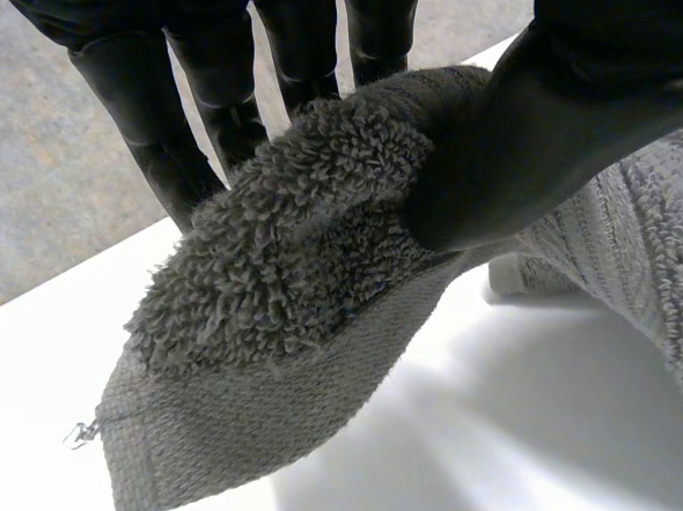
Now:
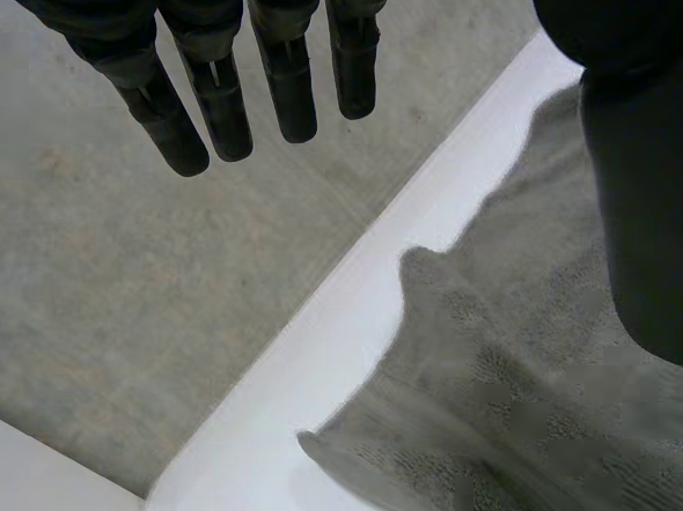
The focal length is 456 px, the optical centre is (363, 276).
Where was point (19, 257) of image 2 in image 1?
out of view
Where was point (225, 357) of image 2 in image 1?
[90, 223]
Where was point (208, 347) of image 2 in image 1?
[74, 205]
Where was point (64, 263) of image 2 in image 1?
out of view
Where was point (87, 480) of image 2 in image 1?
out of view
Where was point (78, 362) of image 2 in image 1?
out of view
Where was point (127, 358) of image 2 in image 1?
out of view
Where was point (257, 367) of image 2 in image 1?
[124, 246]
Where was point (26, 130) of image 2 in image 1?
out of view
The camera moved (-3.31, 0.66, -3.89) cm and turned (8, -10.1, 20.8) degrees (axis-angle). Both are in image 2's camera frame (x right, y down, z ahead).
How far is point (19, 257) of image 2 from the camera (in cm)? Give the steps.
Same point in image 1: out of view, so can't triangulate
Estimated depth ≈ 62.0 cm
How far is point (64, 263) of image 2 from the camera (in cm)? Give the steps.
Same point in image 1: out of view, so can't triangulate
Estimated depth ≈ 63.9 cm
